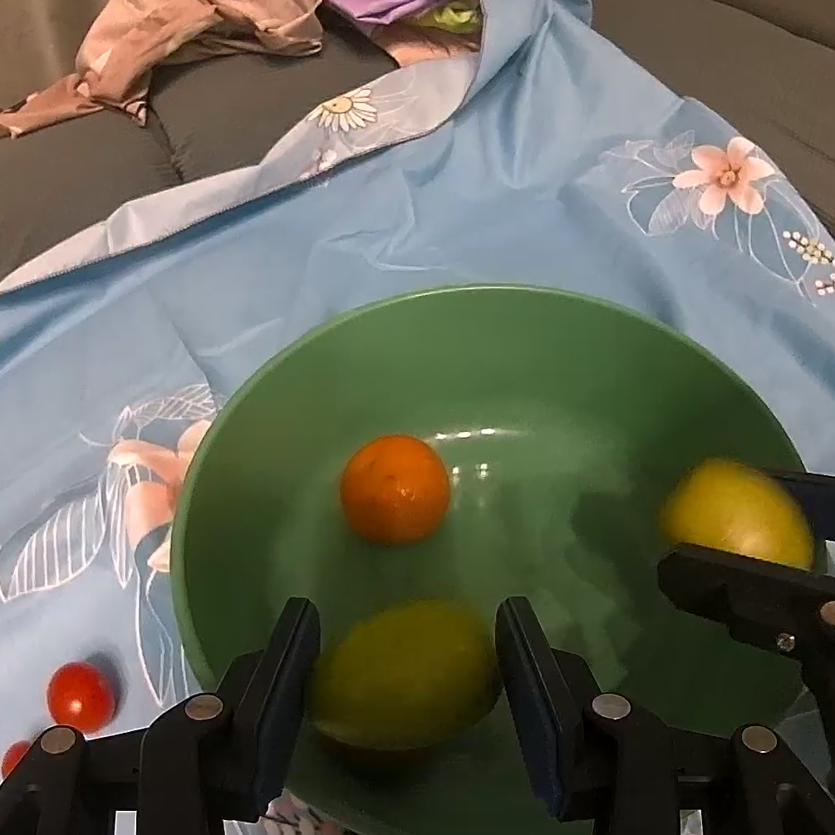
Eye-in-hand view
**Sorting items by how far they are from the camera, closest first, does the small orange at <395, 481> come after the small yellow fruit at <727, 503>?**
Yes

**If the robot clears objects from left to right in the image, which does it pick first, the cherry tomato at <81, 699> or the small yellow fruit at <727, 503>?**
The cherry tomato

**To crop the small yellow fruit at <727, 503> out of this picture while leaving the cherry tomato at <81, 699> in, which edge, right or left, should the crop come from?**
Right

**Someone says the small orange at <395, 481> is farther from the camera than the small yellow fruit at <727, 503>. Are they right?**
Yes

